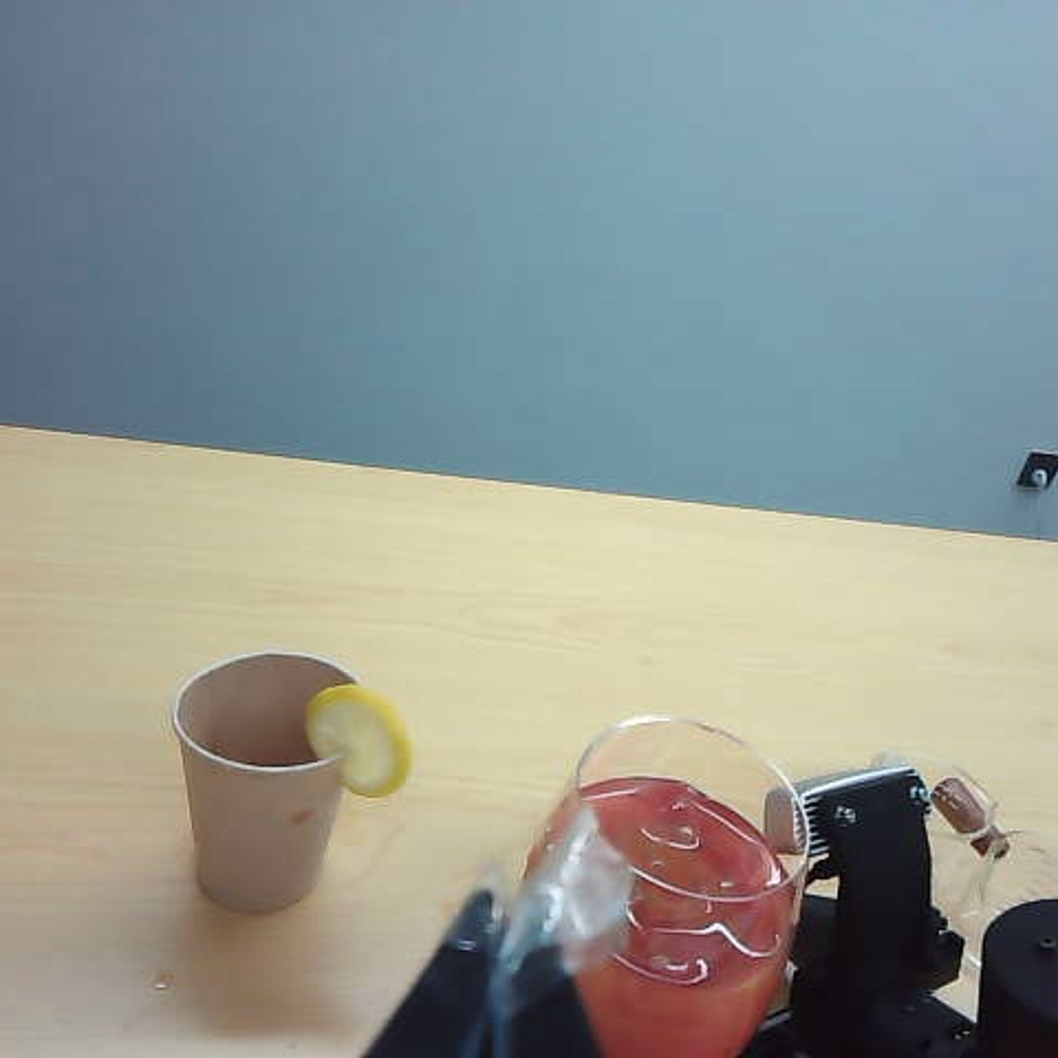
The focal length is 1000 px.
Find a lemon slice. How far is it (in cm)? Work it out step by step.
Pixel: (353, 721)
Opposite edges: (321, 690), (401, 783)
Span in the image = √((401 - 321)² + (783 - 690)²) = 123 px
Real span ≈ 4.9 cm
Distance from the camera = focal length × real span / span in the image = 1000 × 4.9 / 123 = 39.8 cm
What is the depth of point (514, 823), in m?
0.511
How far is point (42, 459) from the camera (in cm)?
70.7
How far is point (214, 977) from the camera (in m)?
0.405
